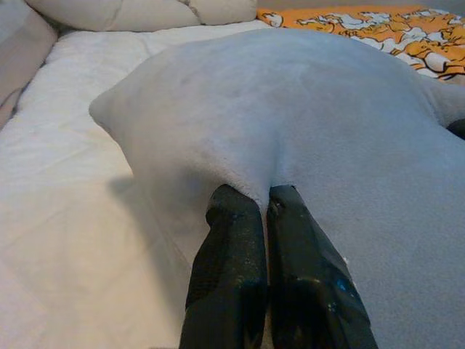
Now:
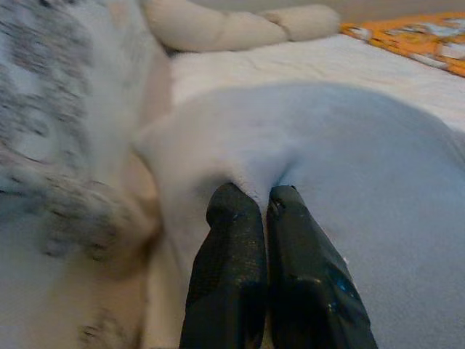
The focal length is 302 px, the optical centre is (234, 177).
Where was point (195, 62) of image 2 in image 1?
[83, 42]
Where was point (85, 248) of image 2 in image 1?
out of view
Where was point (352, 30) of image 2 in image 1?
[266, 17]
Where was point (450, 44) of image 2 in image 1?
[354, 37]
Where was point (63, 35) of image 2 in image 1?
out of view
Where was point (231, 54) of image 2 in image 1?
[128, 35]
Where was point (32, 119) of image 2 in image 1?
out of view
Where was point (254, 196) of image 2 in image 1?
moved
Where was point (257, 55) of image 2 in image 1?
[156, 37]
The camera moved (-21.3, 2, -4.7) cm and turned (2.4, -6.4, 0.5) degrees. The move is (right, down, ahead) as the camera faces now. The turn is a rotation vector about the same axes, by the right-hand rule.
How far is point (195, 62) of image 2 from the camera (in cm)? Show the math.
In image 1: (83, 42)
Lens distortion: small
Without the rotation = (83, 42) rotated by (-2.4, 6.4, -0.5) degrees = (124, 64)
Parallax in x = 124 − 195 = -71 px
Pixels from centre = 124 − 234 = -110 px
Depth = (focal length × move right − pixels from centre × move ahead) ÷ parallax = (302 × (-21.3) − (-110) × (-4.7)) ÷ (-71) = (-6432.6 − 517) ÷ (-71) = -6949.6 ÷ (-71) = 97.9 cm
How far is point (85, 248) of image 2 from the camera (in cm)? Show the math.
In image 1: out of view, so can't triangulate
Estimated depth ≈ 20.5 cm
